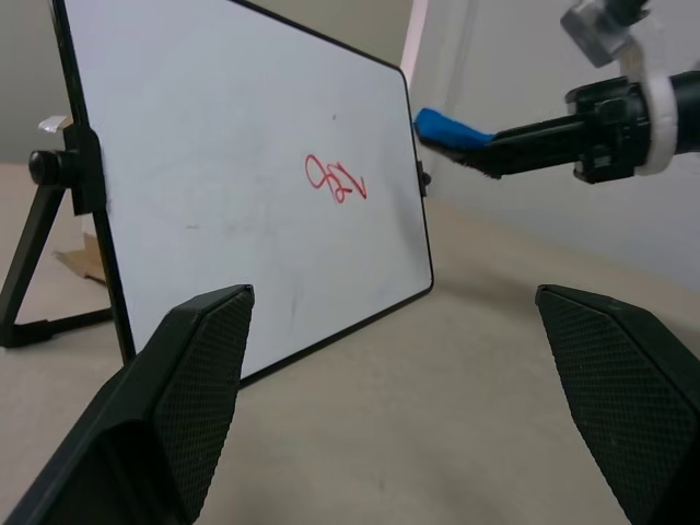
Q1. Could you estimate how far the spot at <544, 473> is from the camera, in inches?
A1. I'd estimate 7.8 inches.

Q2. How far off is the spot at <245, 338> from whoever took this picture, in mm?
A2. 98 millimetres or so.

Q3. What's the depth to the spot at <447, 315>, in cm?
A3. I'd say 35.0 centimetres.

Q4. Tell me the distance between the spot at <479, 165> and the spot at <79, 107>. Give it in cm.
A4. 22.5 centimetres

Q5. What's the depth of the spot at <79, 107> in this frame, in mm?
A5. 170 millimetres.

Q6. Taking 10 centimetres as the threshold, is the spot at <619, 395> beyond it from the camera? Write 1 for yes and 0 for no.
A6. 0

